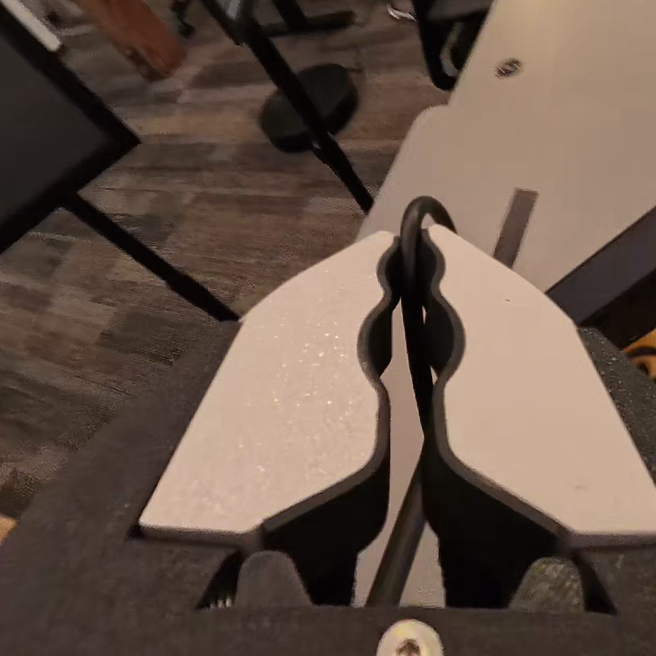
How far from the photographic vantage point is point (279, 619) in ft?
0.19

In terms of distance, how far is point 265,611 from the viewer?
58 mm

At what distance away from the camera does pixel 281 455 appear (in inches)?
3.00

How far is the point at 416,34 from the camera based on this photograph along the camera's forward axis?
193.9 cm

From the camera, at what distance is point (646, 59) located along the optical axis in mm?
522

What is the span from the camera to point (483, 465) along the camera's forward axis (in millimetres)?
71

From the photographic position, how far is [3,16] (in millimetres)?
580

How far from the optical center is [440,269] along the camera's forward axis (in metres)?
0.11

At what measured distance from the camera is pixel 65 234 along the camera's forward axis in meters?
2.46
